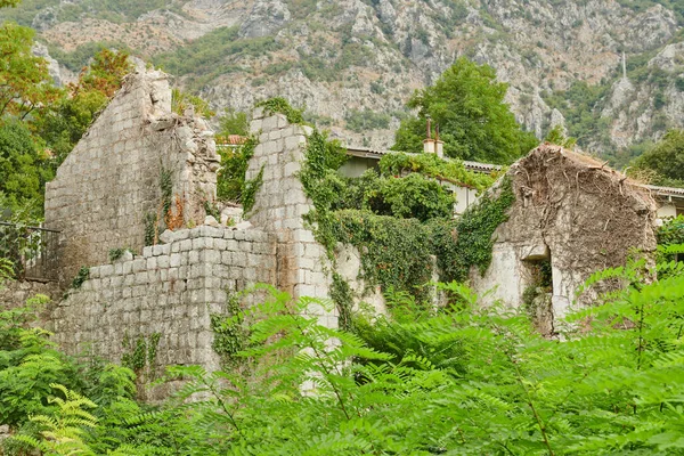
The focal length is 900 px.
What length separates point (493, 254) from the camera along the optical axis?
1689cm

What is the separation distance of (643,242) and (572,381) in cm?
1215

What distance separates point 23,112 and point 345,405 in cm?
3160

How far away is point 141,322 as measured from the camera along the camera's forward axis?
13.1 m

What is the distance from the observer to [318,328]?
4562 mm

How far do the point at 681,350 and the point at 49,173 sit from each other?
93.2 feet

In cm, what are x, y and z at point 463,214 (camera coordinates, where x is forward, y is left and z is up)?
(1762, -239, 26)

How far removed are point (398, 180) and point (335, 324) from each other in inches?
388

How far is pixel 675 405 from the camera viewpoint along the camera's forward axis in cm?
376

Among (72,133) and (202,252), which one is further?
(72,133)

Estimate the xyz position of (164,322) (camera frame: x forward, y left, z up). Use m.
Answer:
(12.70, 2.51, -1.33)

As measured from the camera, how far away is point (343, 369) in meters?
4.99

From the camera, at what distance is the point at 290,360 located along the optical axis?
524cm

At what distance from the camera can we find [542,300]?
16.1 metres

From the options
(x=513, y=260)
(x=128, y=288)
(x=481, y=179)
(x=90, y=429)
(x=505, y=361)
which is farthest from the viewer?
(x=481, y=179)

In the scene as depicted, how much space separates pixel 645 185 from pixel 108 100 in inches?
387

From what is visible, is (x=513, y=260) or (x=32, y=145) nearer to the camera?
(x=513, y=260)

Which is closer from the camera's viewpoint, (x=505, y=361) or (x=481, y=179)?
(x=505, y=361)

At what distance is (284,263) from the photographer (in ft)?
43.1

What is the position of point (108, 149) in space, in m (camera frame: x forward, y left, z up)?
(15.85, 4.12, 1.38)

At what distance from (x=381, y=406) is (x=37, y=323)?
11.3 m

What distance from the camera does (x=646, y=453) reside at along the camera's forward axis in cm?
348

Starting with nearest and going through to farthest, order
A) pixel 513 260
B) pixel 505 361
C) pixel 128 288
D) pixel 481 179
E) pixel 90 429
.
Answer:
pixel 505 361
pixel 90 429
pixel 128 288
pixel 513 260
pixel 481 179
